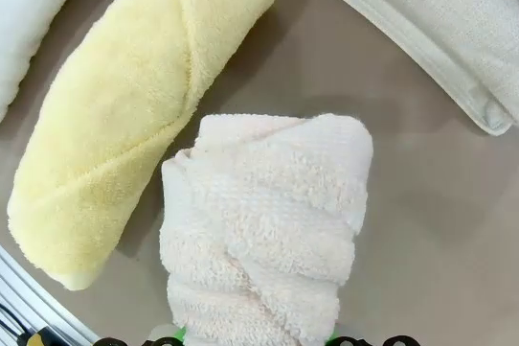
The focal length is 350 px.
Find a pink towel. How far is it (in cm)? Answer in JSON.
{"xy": [263, 242], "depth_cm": 9.7}
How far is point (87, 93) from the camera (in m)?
0.15
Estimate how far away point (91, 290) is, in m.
0.24
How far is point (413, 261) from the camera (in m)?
0.23
